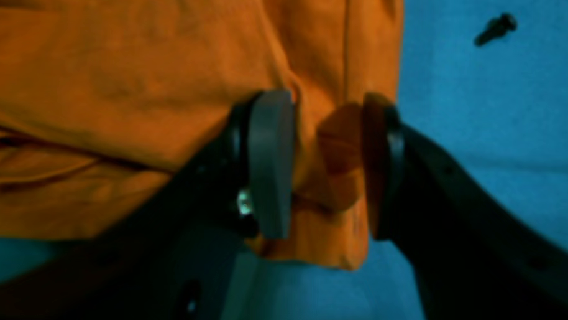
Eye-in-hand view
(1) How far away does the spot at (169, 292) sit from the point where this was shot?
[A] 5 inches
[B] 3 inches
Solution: B
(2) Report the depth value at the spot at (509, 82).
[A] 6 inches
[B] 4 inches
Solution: A
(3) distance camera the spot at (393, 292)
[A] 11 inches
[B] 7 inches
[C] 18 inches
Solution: B
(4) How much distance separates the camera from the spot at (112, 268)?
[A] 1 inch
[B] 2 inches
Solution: B
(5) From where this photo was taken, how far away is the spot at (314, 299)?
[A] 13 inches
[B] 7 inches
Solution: B
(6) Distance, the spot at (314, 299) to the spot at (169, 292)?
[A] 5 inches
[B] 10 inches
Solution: A
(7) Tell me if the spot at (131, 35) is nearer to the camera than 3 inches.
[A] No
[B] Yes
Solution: A
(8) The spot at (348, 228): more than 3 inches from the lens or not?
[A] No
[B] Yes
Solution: B
